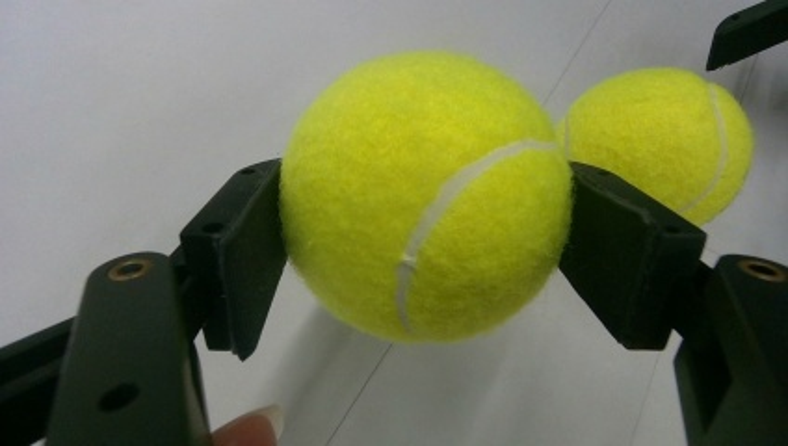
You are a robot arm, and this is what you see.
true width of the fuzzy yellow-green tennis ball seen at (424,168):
0.065 m
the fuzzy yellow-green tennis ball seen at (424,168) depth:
0.077 m
